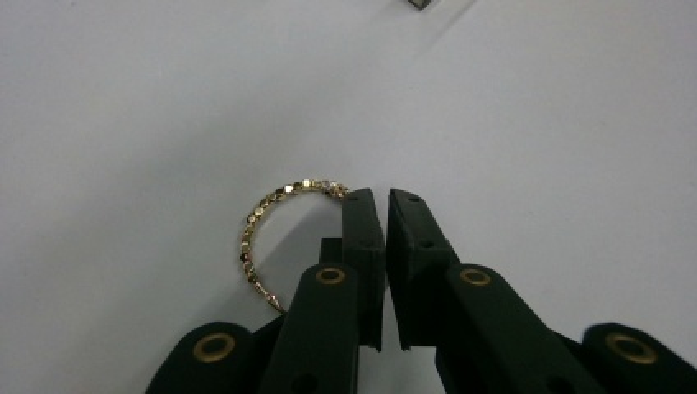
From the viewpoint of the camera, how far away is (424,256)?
7.3 cm

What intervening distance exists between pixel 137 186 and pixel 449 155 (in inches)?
4.17

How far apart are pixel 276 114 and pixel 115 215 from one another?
61 millimetres

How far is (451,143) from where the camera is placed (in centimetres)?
13.2

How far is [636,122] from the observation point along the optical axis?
14.7 cm

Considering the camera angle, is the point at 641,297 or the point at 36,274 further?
the point at 641,297

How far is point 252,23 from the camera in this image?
0.449 ft

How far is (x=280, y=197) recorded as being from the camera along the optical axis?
0.383 feet

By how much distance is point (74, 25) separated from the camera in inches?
5.00

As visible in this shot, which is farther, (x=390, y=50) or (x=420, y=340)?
(x=390, y=50)

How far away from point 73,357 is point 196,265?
3.9cm

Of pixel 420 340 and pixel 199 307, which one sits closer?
pixel 420 340

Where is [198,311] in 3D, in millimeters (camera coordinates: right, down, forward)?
(-44, 33, 104)

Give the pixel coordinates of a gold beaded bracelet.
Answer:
(253,222)

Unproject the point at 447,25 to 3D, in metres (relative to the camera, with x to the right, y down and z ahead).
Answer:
(0.042, -0.073, 0.150)

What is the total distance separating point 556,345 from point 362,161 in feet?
0.279

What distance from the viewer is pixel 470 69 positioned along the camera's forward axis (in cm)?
14.4

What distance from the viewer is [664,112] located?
0.151 meters
